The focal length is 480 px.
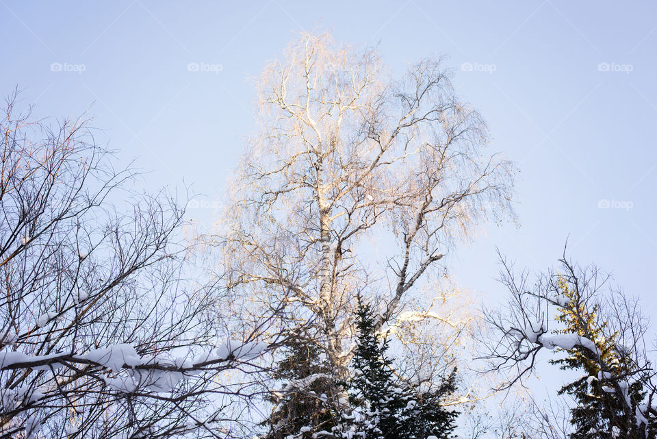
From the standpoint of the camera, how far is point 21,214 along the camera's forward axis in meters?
4.48

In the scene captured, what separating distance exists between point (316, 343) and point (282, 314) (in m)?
0.49

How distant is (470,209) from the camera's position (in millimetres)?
10523

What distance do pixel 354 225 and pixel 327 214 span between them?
2.19ft

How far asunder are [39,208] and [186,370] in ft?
7.61

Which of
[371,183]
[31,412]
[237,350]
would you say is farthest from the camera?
[371,183]

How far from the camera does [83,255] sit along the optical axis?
493 cm

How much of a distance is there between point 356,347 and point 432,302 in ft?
6.34

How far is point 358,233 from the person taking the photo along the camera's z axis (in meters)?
10.8

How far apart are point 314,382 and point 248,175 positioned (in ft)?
19.6

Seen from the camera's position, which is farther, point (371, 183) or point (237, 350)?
point (371, 183)

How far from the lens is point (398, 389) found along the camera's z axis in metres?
9.18

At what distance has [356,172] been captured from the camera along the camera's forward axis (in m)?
10.7

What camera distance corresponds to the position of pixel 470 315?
1038 centimetres

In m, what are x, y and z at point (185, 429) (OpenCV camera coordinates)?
(-1.17, 1.72, 3.96)

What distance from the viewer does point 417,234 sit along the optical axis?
10562mm

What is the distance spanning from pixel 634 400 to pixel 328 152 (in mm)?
7338

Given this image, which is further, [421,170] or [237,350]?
[421,170]

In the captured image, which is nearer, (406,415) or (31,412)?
(31,412)

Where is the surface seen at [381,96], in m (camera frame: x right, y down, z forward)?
(1.28, -2.98, 11.72)

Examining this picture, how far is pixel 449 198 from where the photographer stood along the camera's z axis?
10.4 metres

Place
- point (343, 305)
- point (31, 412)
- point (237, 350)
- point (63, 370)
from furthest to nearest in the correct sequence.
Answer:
point (343, 305) > point (63, 370) > point (31, 412) > point (237, 350)

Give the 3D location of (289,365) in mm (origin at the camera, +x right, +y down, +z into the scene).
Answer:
(-373, 1407, 4676)
